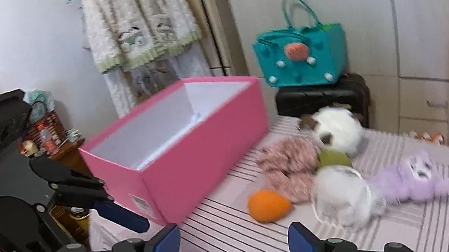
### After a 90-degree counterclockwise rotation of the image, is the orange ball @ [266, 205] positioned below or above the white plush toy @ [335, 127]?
Below

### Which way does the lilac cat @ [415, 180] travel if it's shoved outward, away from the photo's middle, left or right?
Right

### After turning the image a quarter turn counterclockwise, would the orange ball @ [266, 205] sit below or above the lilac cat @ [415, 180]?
Below

